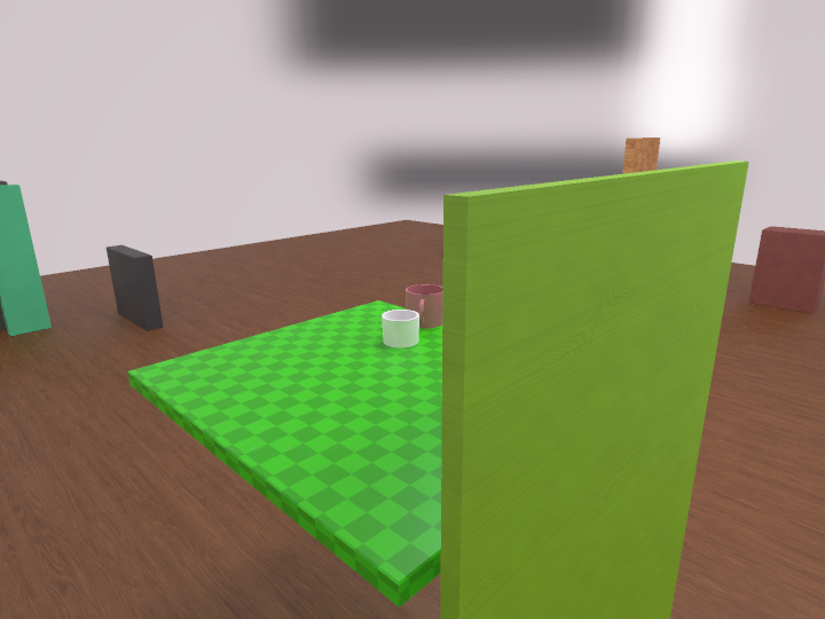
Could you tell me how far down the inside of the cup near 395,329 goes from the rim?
0.050 m
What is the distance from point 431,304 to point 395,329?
0.139 m
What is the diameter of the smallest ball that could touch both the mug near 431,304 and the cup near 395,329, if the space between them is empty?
0.020 m
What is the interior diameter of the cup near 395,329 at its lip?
0.067 m
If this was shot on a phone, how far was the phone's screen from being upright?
18°
